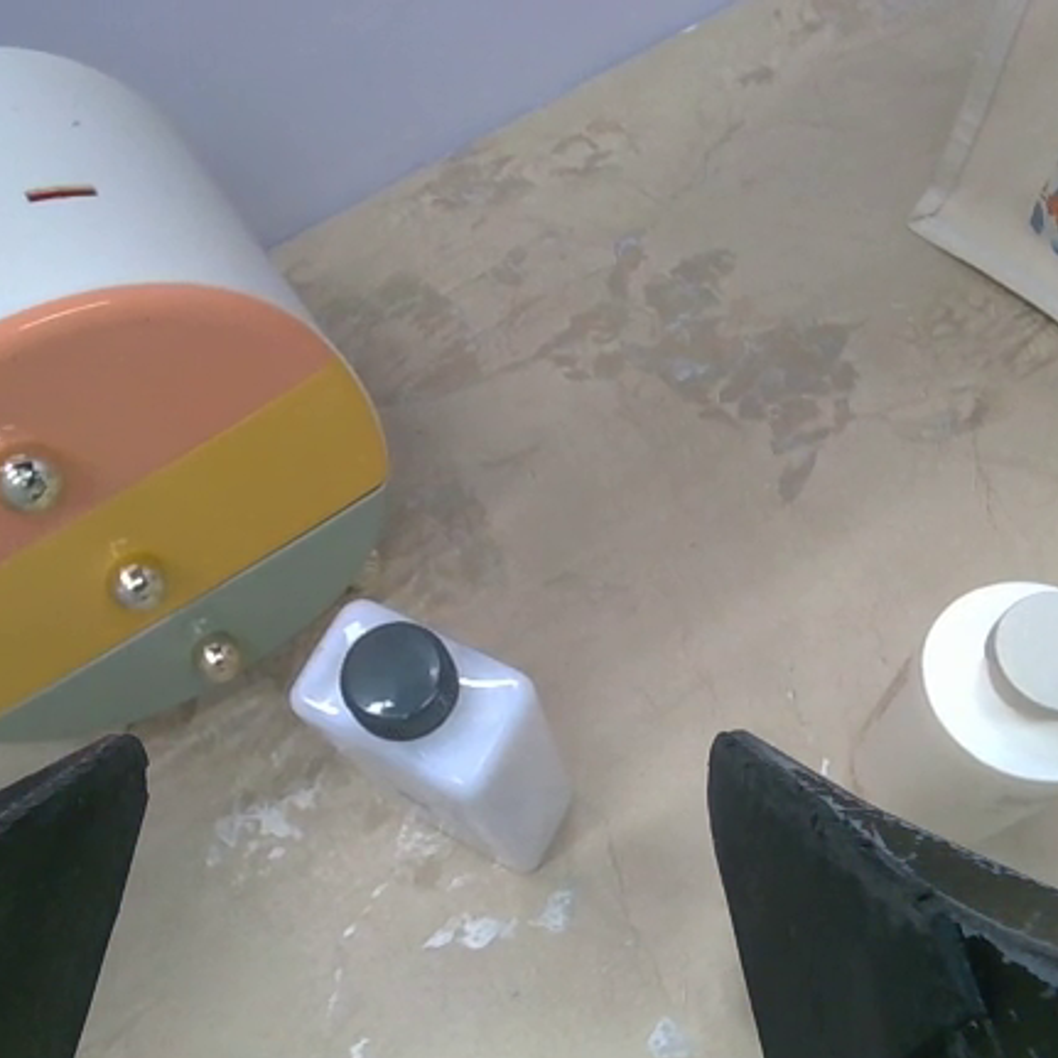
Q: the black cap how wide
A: About 3.4 centimetres
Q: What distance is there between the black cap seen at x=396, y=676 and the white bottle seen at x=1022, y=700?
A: About 19.0 centimetres
